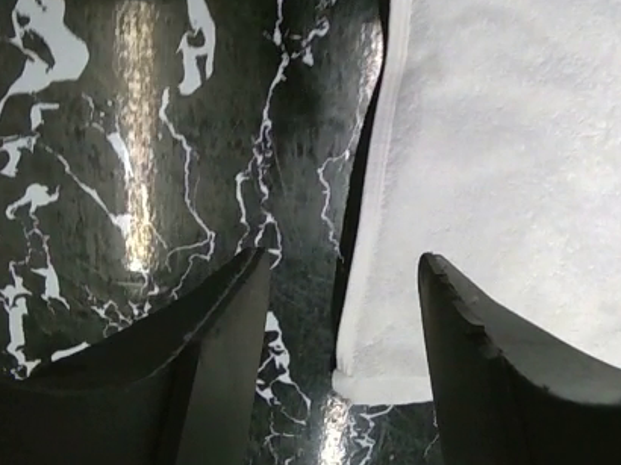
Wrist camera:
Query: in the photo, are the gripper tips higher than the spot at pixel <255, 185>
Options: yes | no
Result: no
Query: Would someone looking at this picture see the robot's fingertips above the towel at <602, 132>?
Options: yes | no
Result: no
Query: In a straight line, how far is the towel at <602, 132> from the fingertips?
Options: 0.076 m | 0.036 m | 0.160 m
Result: 0.160 m
